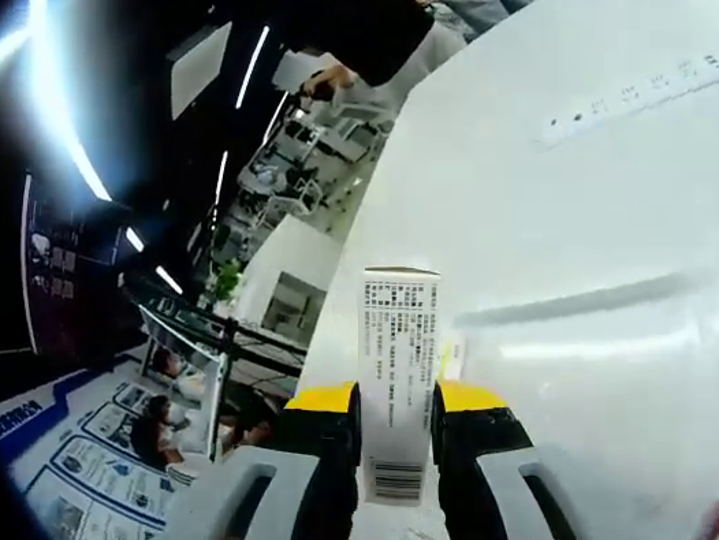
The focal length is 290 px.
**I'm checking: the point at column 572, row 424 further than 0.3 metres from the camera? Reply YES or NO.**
NO

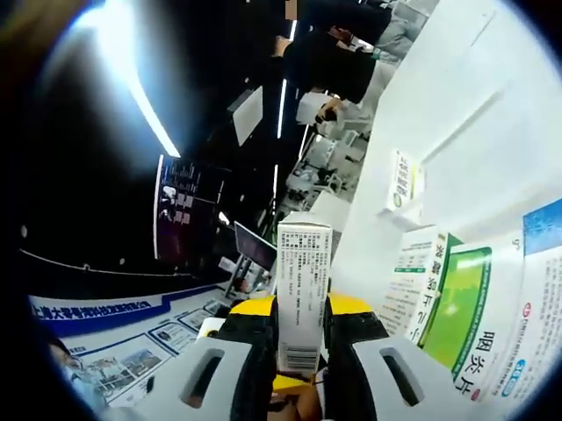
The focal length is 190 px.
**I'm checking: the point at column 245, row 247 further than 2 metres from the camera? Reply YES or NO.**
NO

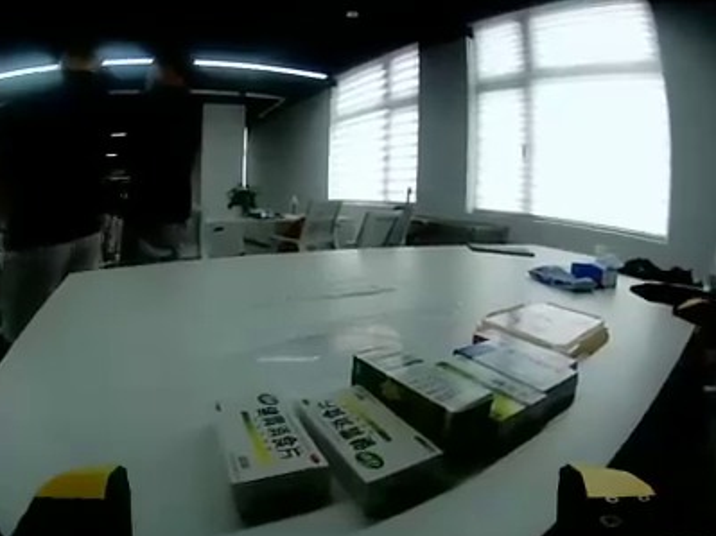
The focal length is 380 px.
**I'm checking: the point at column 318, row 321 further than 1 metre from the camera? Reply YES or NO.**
NO

